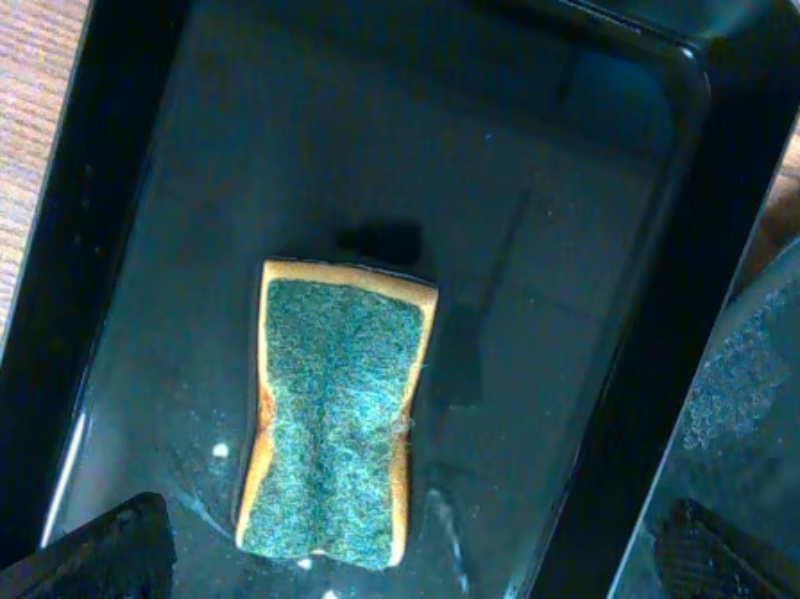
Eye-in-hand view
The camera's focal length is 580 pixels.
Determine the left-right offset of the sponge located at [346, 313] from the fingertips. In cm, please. Left 2.0 cm
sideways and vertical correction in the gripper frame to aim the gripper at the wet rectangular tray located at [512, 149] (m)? Right 0.033 m, then up 0.039 m
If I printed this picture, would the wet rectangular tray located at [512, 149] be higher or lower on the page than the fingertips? Higher
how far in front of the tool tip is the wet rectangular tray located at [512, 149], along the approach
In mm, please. 131 mm
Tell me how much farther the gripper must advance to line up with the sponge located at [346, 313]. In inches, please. 3.3 in
